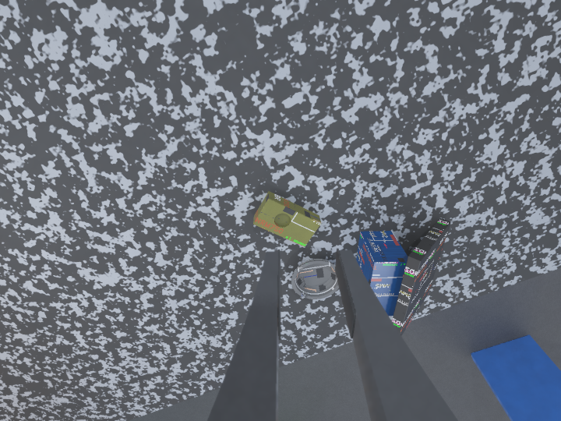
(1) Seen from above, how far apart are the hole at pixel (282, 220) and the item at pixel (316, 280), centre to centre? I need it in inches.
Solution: 3.6 inches
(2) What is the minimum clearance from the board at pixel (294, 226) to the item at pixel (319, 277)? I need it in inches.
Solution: 0.9 inches
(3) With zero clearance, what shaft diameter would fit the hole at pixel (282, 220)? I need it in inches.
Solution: 0.7 inches
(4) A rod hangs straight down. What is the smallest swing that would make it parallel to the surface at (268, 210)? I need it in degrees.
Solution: 90 degrees
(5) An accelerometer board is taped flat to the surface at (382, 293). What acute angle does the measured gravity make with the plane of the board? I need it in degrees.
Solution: 90 degrees
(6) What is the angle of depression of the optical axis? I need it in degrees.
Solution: 61 degrees
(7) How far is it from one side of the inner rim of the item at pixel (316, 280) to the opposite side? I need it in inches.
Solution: 2.0 inches
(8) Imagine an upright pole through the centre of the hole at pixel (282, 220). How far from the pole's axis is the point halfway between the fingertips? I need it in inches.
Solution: 2.9 inches
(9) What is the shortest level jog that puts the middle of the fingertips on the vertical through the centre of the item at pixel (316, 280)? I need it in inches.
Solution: 6.3 inches
